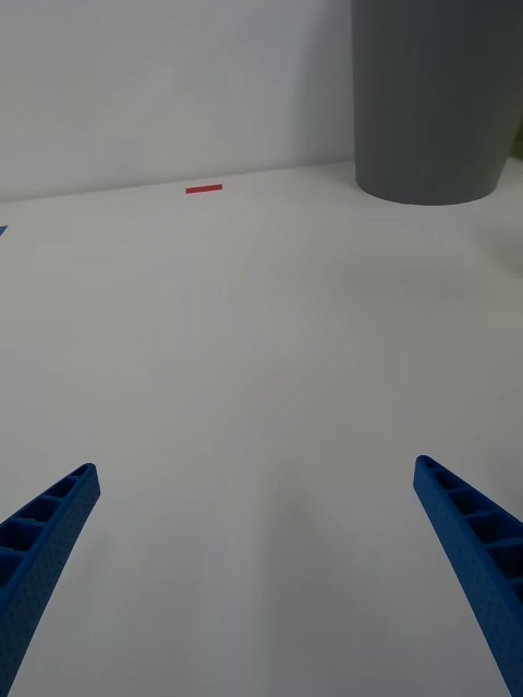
> Measure the straight-line distance from the gray bin located at (436, 98) to point (397, 524). Report lengths in mm. Tell me briefly.
Straight line: 374 mm.
> Point (97, 72) or the gray bin located at (436, 98): which one is nearer the camera? Tell me briefly.
the gray bin located at (436, 98)
> point (340, 426) vs point (258, 319), which is further away
Answer in a sentence.
Point (258, 319) sits farther back.
> Which of point (316, 516) or point (319, 667) is the shorter distance from the camera? Tell me briefly.
Point (319, 667), I think.
